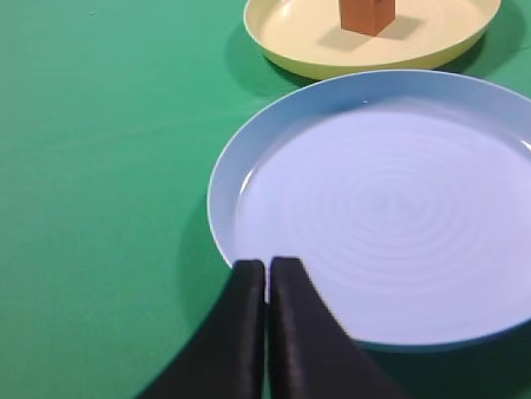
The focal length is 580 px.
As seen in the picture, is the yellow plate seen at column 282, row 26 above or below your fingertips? above
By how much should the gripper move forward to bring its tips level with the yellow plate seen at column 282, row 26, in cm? 39.2
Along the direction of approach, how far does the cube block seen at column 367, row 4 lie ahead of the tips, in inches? 13.9
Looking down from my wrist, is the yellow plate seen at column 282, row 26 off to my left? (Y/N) N
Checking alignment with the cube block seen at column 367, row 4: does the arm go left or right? right
